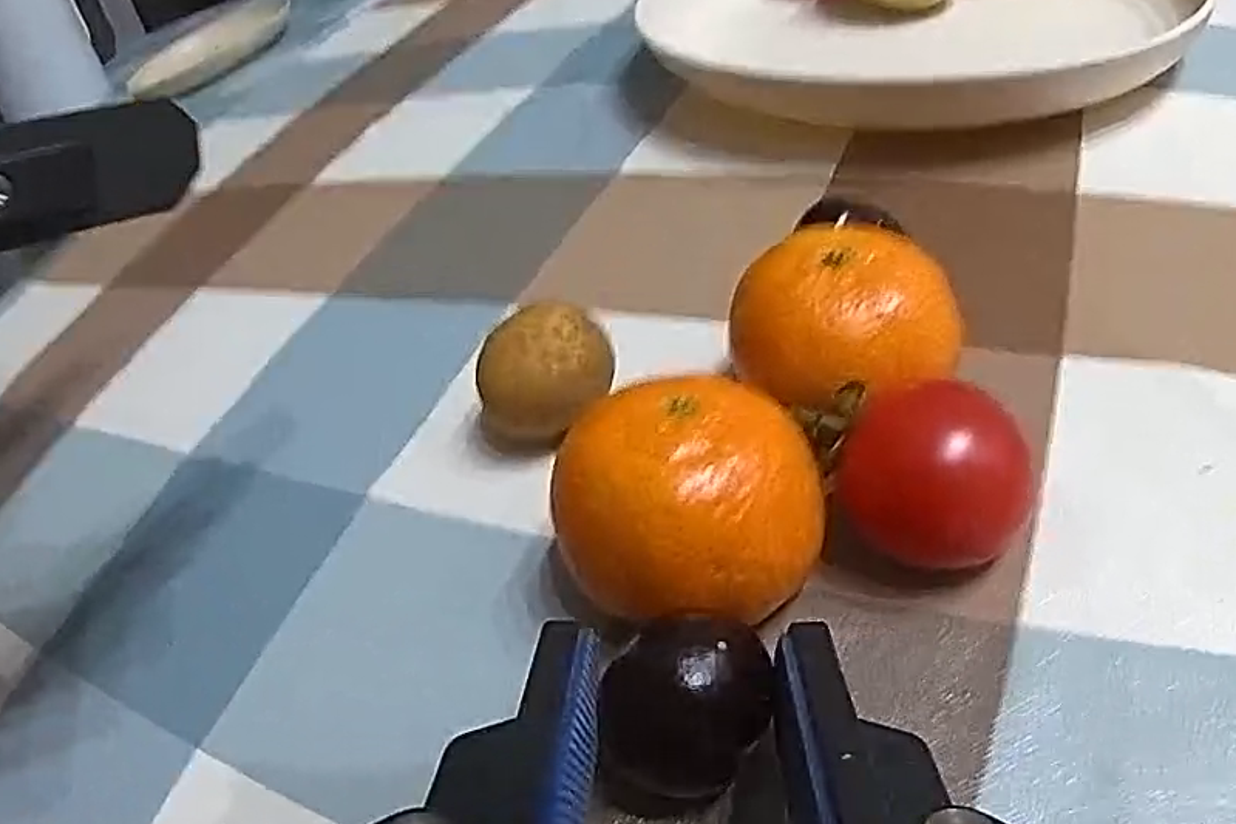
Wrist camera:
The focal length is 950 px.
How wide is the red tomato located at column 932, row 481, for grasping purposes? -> 29 mm
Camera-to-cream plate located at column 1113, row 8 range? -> 287 mm
